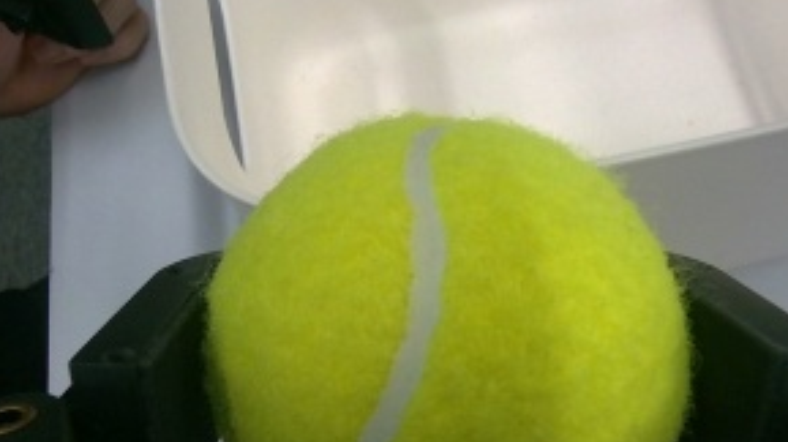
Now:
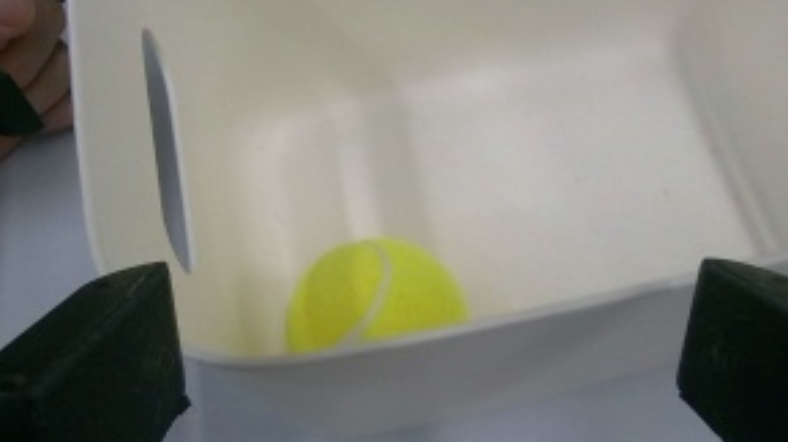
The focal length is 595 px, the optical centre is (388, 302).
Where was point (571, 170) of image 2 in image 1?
[598, 100]
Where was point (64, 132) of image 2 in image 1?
[121, 64]
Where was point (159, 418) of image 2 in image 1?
on the gripper
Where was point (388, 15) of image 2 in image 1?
out of view
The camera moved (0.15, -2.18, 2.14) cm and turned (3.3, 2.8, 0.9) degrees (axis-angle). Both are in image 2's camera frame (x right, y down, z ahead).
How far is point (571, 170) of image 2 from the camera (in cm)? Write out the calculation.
Match in image 1: (598, 100)
Lens distortion: small
With the camera's turn undone = (598, 100) rotated by (-3.3, -2.8, -0.9) degrees = (560, 137)
Parallax in y = 137 - 170 = -33 px
Pixels from centre = 137 - 302 = -165 px
Depth = (focal length × move down - pixels from centre × move ahead) / parallax = (595 × (-2.18) - (-165) × 2.14) / (-33) = (-1297.1 - (-353.1)) / (-33) = -944 / (-33) = 28.6 cm
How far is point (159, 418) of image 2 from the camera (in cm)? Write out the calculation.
Match in image 1: it moves with the camera, so can't triangulate
Depth ≈ 8.8 cm
